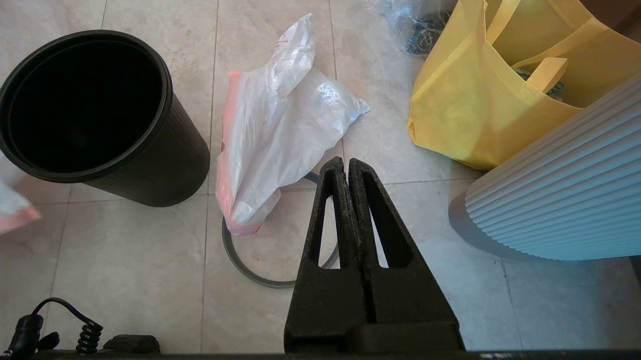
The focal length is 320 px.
From the camera's viewpoint, the farther of point (479, 64) and point (347, 124) is point (347, 124).
Point (211, 273) is at a depth of 64.4 cm.
Point (172, 30) is farther from the camera than point (608, 302) by 17.3 cm.
In terms of distance to the camera, between point (620, 153) and point (473, 272) the larger belongs to point (473, 272).
